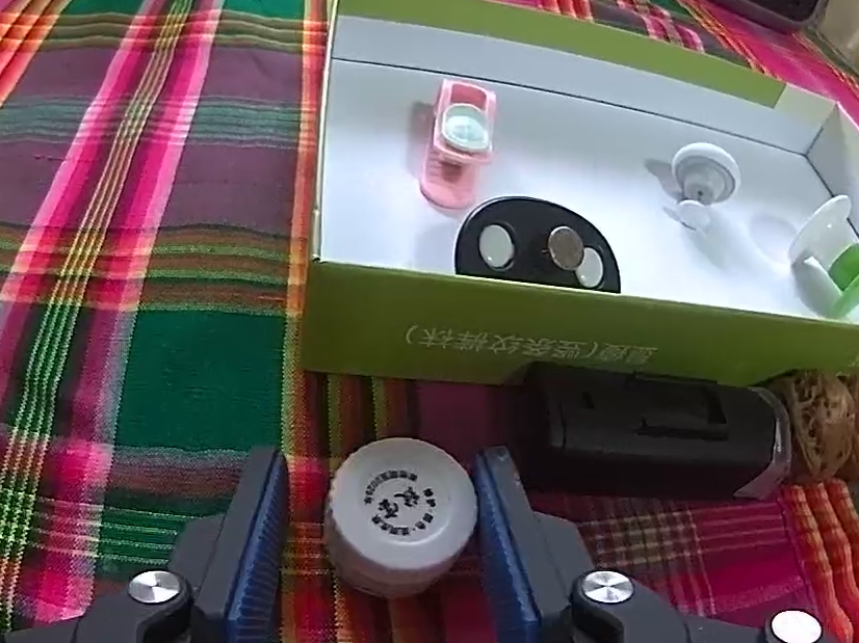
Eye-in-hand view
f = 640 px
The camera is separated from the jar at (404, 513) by 4.3 in.
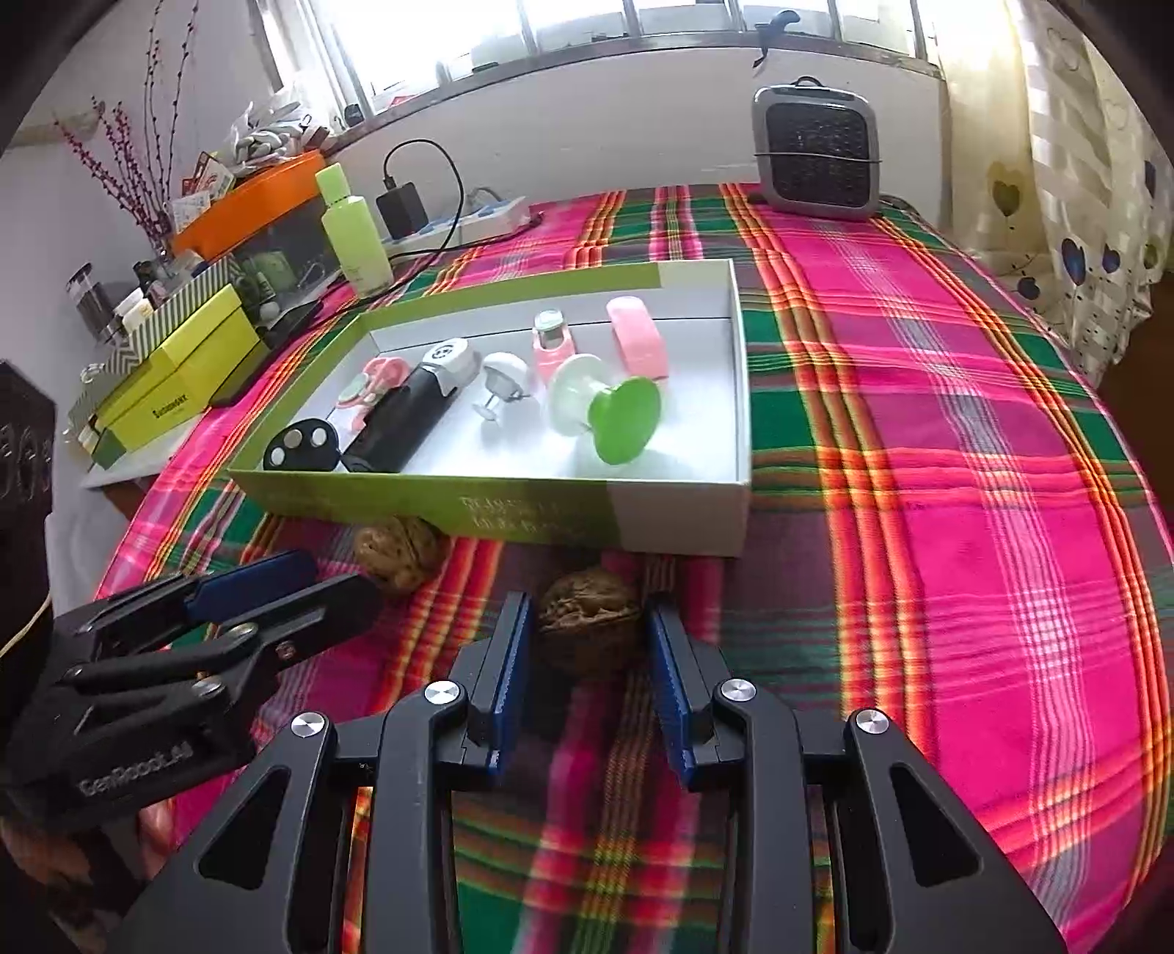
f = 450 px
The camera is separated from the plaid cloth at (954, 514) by 4.8 in.
